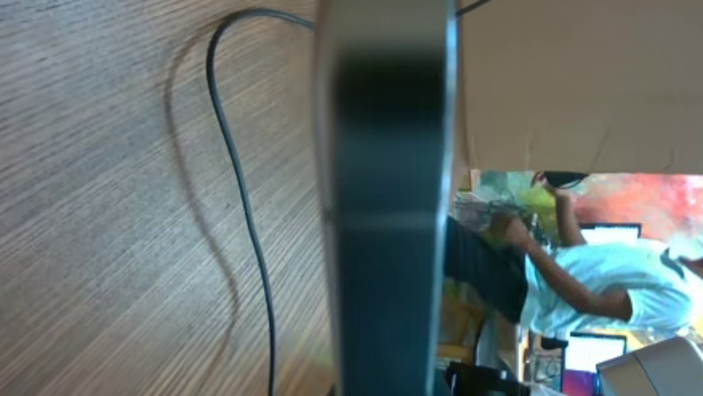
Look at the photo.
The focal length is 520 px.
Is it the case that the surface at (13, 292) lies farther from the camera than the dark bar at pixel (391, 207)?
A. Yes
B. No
A. Yes
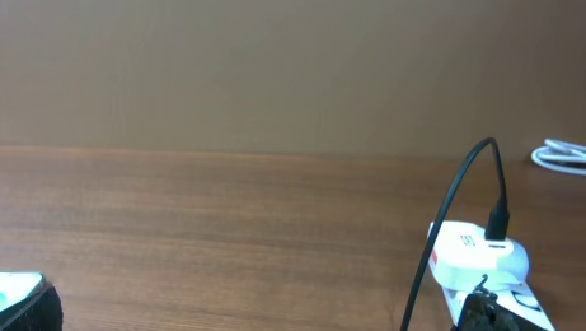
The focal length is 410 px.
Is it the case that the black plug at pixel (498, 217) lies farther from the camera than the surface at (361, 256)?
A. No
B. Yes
A. No
